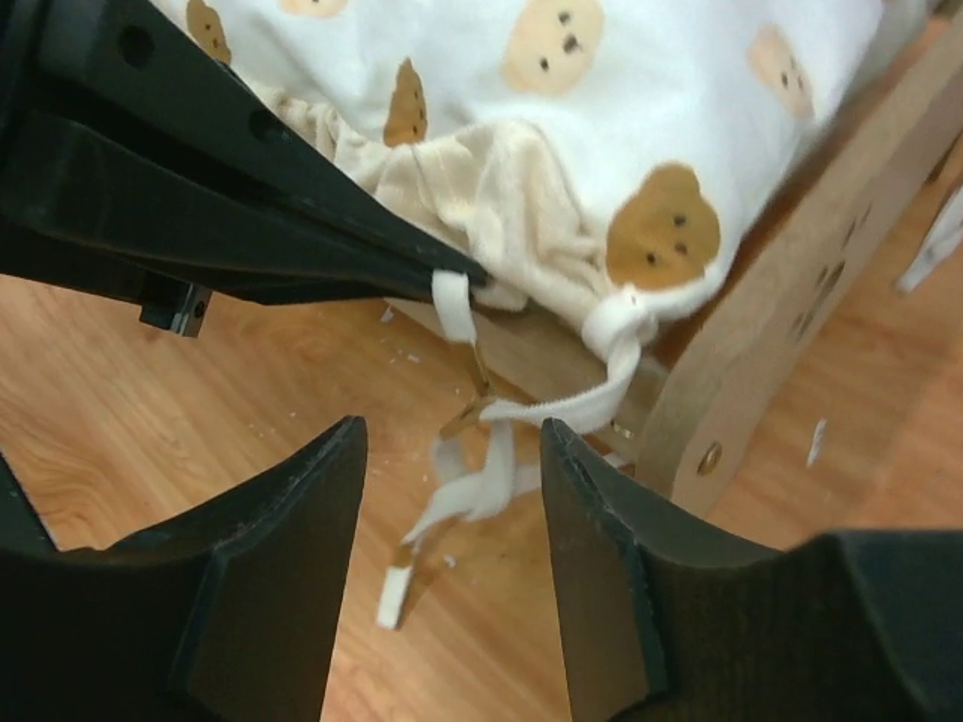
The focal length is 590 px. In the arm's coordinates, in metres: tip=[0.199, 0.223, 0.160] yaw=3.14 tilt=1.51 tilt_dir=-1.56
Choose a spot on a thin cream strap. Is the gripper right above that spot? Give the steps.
Thin cream strap: at (470, 495)
Going straight down, the gripper lands at: (519, 593)
Gap right in the image ≈ -0.010 m
Gap up in the image ≈ 0.019 m
Image right, in the arm's axes = (cos(yaw), sin(yaw)) = (cos(3.14), sin(3.14)) = (-1.000, 0.002)
Image up, in the arm's axes = (-sin(yaw), cos(yaw)) = (-0.002, -1.000)
Move = gap right × image right + gap up × image up = -0.010 × (-1.000, 0.002) + 0.019 × (-0.002, -1.000) = (0.010, -0.019) m
New position = tip + move = (0.199, 0.223) + (0.010, -0.019) = (0.209, 0.204) m
Distance to move = √(0.010² + (-0.019)²) = 0.021 m
Lined up (within 0.02 m)? 0.021 ≥ 0.02, so no
